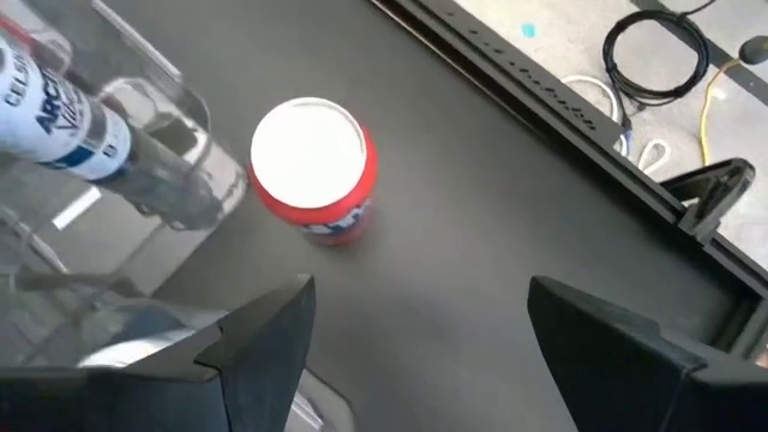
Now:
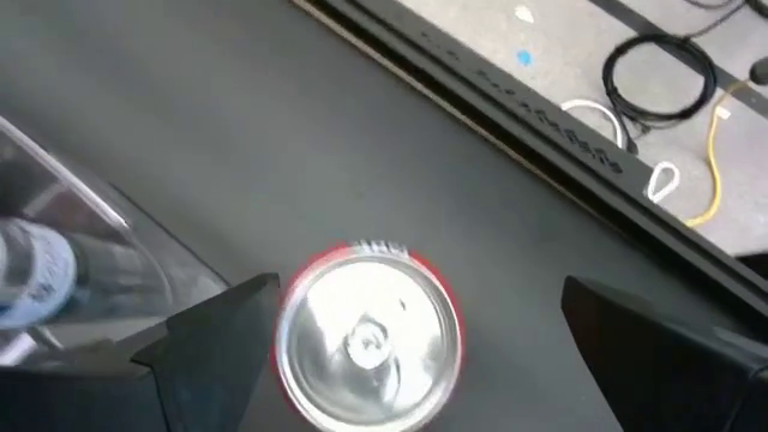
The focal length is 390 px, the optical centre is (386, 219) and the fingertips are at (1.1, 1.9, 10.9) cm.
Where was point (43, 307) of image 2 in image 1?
[110, 162]
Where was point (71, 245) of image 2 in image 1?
[129, 129]
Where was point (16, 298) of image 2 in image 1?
[94, 148]
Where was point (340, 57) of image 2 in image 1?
out of view
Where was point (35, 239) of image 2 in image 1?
[107, 113]
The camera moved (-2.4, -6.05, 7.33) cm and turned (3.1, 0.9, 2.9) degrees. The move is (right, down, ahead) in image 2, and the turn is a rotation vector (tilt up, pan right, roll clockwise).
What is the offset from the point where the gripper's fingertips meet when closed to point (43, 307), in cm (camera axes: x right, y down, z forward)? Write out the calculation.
Match in image 1: (110, 162)
Lens distortion: small
Without the rotation = (110, 162) rotated by (-3.1, -0.9, -2.9) degrees = (100, 197)
Parallax in y = 197 - 307 = -110 px
Pixels from centre = 197 - 219 = -22 px
Depth = (focal length · move down - pixels from centre · move ahead) / parallax = (390 · (-6.05) - (-22) · 7.33) / (-110) = (-2359.5 - (-161.26)) / (-110) = -2198.24 / (-110) = 20.0 cm
Right of the camera ≈ -17.8 cm
Down from the camera ≈ 4.6 cm
From the fingertips = (right, down, depth) - fingertips = (-17.8, 4.6, 20.0) - (1.1, 1.9, 10.9) = (-18.9, 2.7, 9.1) cm
If I closed now, would that point be between the fingertips? no
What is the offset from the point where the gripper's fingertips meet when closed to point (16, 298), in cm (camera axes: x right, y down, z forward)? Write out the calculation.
Match in image 1: (94, 148)
Lens distortion: small
Without the rotation = (94, 148) rotated by (-3.1, -0.9, -2.9) degrees = (84, 184)
Parallax in y = 184 - 298 = -114 px
Pixels from centre = 184 - 219 = -35 px
Depth = (focal length · move down - pixels from centre · move ahead) / parallax = (390 · (-6.05) - (-35) · 7.33) / (-114) = (-2359.5 - (-256.55)) / (-114) = -2102.95 / (-114) = 18.4 cm
Right of the camera ≈ -17.7 cm
Down from the camera ≈ 3.8 cm
From the fingertips = (right, down, depth) - fingertips = (-17.7, 3.8, 18.4) - (1.1, 1.9, 10.9) = (-18.8, 1.9, 7.5) cm
If I closed now, would that point be between the fingertips? no
